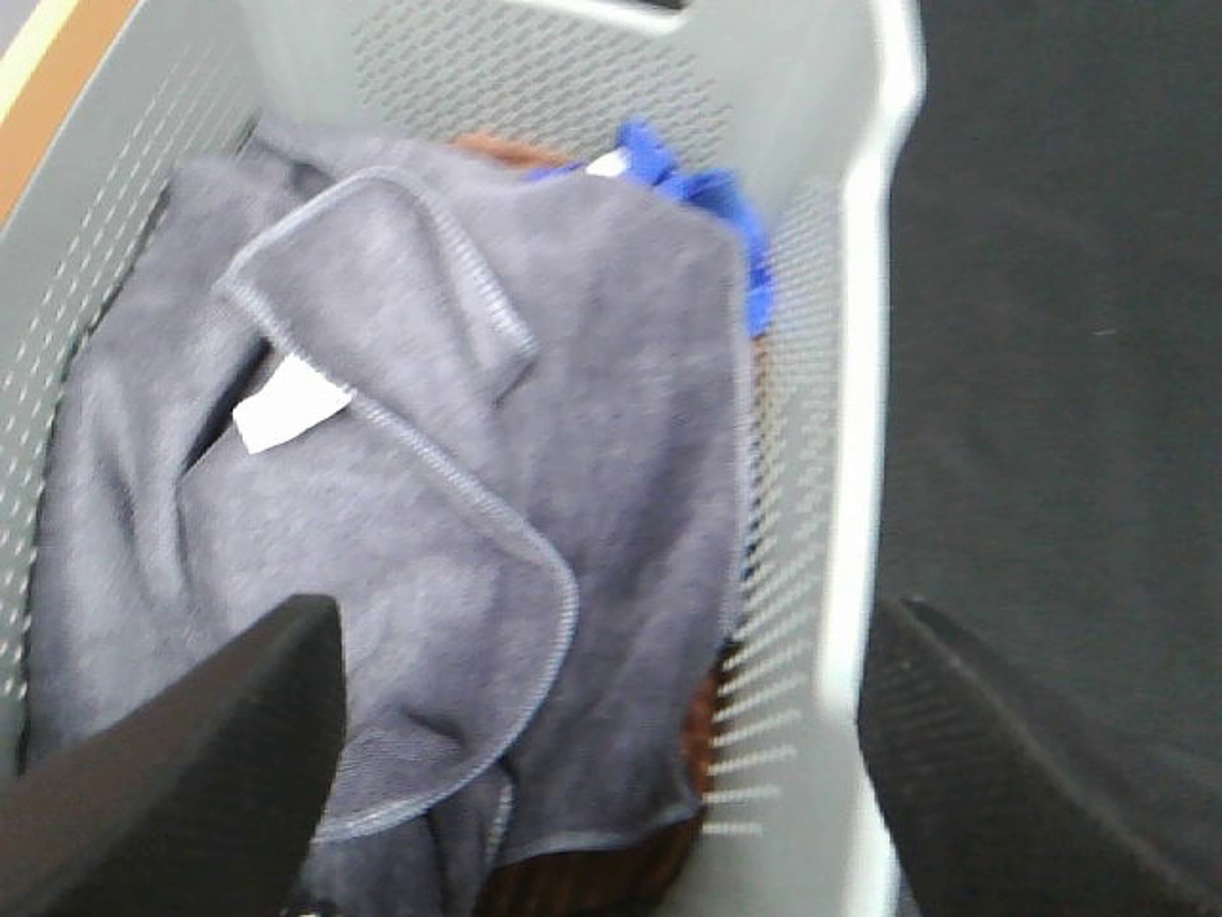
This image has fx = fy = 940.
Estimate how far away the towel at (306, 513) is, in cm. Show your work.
True span ~ 24.6 cm
Opposite edges: (48, 464), (738, 597)
Apparent span = sqrt((738 - 48)**2 + (597 - 464)**2) = 703 px
Distance = focal length * true span / apparent span = 940 * 24.6 / 703 = 32.9 cm
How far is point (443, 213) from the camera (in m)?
0.337
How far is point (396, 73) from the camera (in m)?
0.440
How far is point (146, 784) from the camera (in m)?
0.075
